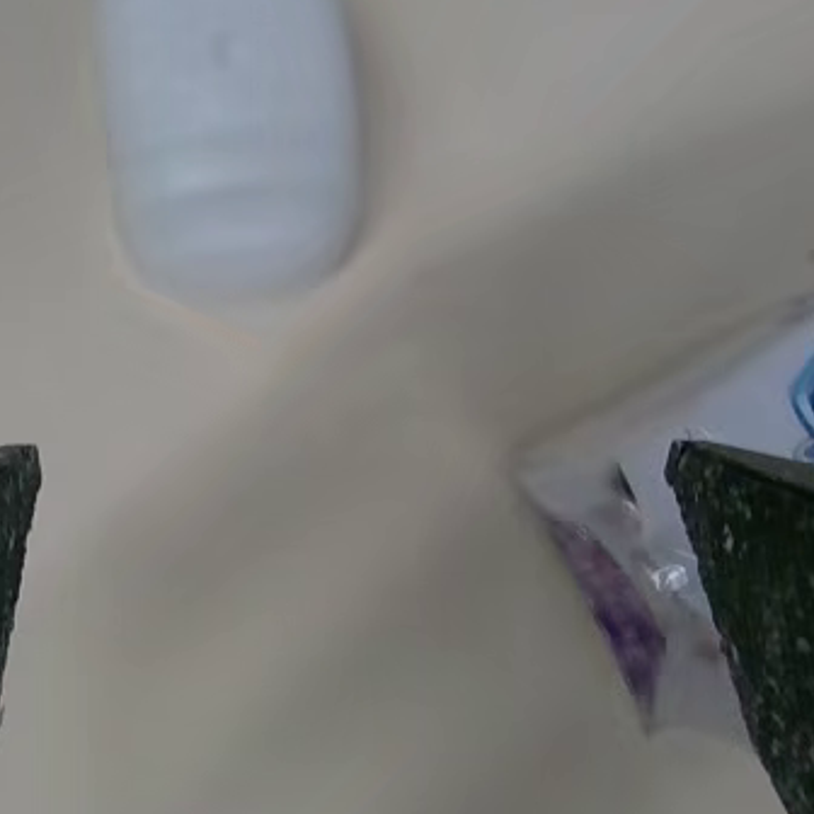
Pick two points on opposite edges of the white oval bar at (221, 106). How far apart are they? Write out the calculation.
Real span ≈ 5.0 cm
Opposite edges: (105, 118), (360, 93)
Span in pixels = √((360 - 105)² + (118 - 93)²) = 256 px
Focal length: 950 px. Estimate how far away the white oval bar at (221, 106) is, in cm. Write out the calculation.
Distance = focal length · real span / span in pixels = 950 · 5.0 / 256 = 18.6 cm
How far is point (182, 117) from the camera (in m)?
0.170
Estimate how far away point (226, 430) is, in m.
0.186
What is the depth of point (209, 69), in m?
0.171
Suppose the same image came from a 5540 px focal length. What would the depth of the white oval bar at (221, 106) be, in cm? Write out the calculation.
Distance = focal length · real span / span in pixels = 5540 · 5.0 / 256 = 108.2 cm
